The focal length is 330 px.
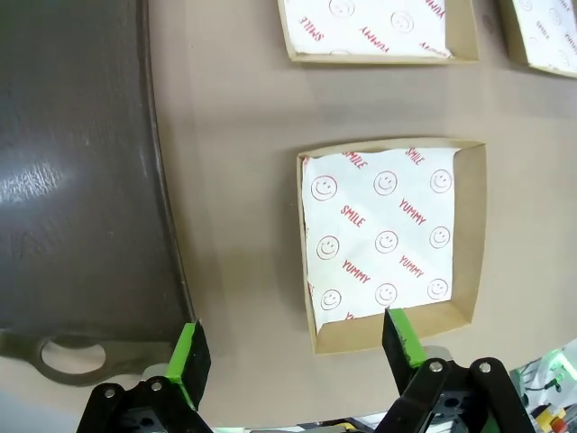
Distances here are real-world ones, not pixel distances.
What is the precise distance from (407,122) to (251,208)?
126 mm

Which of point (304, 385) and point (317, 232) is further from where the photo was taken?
point (304, 385)

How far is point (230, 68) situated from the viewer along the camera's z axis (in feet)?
0.65

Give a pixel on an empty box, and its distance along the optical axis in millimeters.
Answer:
[475,226], 213 millimeters

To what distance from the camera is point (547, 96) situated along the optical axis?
20.9 cm

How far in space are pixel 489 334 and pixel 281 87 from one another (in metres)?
0.29

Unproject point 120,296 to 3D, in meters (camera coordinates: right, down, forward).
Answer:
(-0.134, 0.060, 0.233)

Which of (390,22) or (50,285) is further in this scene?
(50,285)

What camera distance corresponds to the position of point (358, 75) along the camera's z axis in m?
0.20

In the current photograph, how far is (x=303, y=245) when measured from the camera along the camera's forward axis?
0.697 ft

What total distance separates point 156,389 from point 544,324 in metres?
0.38

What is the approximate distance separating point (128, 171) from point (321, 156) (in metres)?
0.13

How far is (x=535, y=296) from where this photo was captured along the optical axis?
0.26m

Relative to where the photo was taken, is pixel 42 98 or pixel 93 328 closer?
pixel 42 98

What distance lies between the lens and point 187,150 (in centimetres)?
21.2

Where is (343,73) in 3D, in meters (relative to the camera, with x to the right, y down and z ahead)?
(0.037, -0.099, 0.203)

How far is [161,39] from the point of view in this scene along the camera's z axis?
19.0 cm

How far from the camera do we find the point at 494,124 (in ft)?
0.70
